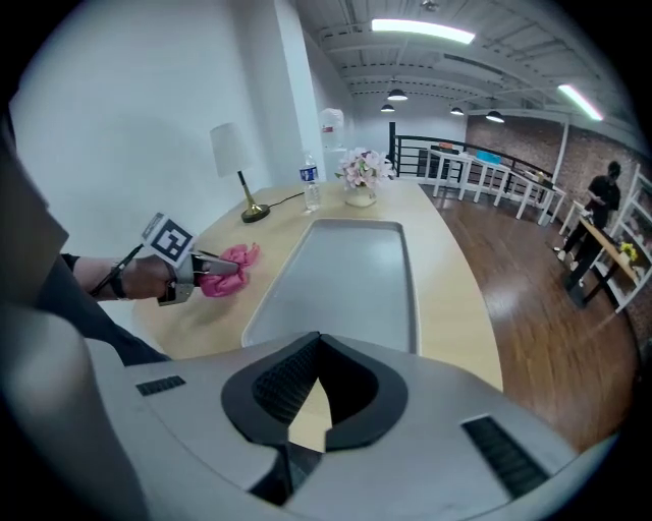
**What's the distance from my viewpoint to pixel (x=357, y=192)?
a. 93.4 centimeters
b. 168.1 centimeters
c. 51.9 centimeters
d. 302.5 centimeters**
c.

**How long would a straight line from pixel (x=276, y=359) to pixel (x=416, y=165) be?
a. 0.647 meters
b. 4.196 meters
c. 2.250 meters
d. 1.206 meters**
b.

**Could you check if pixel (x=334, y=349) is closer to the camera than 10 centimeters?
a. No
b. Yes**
b.

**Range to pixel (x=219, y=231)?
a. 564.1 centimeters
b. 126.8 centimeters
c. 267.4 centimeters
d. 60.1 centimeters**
d.

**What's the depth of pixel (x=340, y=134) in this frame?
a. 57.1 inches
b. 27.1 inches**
a.

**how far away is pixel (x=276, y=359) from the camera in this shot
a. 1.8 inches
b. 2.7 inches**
b.

